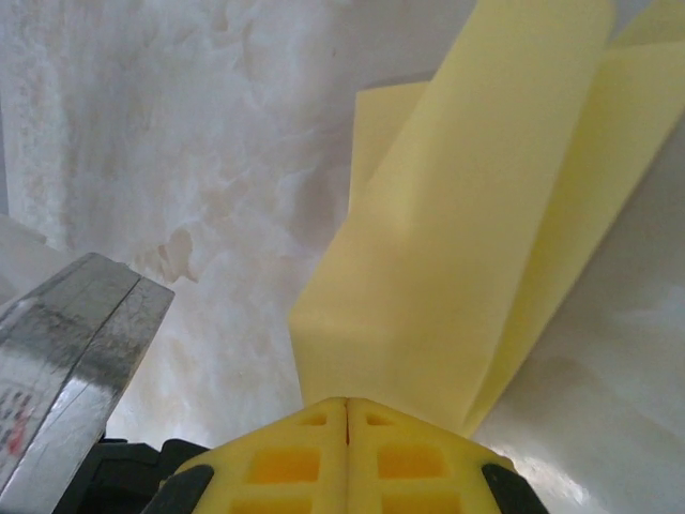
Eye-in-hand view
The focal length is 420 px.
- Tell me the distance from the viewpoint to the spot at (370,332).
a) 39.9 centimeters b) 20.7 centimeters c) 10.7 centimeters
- c
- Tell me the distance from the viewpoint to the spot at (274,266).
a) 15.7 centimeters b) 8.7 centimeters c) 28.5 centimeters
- a
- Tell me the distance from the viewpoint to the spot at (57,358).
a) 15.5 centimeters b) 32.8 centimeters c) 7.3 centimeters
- c
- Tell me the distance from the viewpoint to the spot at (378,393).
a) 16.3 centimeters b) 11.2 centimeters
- b
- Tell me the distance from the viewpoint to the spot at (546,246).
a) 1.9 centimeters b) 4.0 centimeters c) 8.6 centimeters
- c
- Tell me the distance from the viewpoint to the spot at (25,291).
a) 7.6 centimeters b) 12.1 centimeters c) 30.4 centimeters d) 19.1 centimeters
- a
